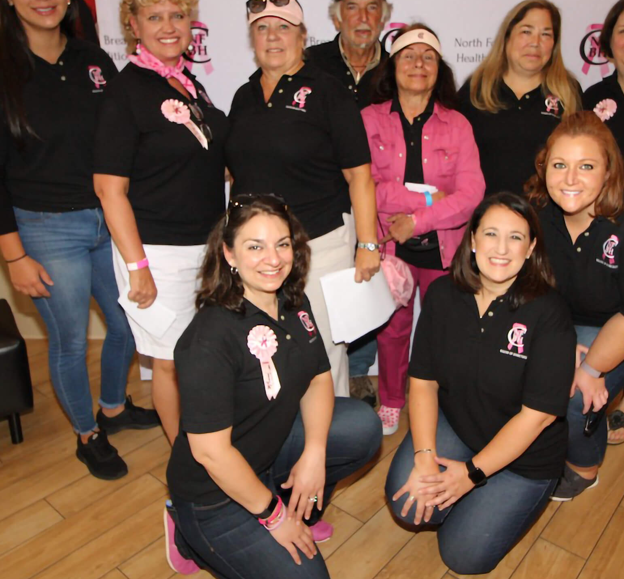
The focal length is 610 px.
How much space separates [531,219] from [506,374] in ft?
1.54

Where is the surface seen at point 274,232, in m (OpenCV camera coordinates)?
(-0.10, -0.15, 1.63)

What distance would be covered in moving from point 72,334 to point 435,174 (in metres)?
1.51

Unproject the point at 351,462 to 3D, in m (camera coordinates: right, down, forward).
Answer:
(0.14, 0.58, 2.06)

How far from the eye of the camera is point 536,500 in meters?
1.91

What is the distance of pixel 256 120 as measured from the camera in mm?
2096

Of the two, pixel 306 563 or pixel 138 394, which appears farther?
pixel 138 394

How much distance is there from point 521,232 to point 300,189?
80cm

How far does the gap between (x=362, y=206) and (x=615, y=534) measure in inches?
57.3

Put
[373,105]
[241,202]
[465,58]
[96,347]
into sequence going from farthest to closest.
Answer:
[96,347] → [465,58] → [373,105] → [241,202]

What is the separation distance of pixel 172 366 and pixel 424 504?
0.98 meters

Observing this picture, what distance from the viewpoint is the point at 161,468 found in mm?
2558

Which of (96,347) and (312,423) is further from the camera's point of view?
(96,347)

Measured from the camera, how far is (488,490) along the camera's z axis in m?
1.93

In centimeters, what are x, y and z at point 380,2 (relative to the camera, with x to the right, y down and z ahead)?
(29, -120, 248)

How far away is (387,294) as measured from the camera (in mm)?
2348

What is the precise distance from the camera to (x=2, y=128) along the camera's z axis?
2.03 meters

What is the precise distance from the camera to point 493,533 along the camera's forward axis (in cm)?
189

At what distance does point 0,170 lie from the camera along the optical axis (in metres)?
2.09

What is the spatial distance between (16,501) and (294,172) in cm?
163

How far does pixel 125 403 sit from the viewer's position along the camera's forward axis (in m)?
2.85

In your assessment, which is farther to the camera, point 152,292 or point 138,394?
point 138,394

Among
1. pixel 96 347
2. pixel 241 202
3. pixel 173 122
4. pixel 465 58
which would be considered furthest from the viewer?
pixel 96 347
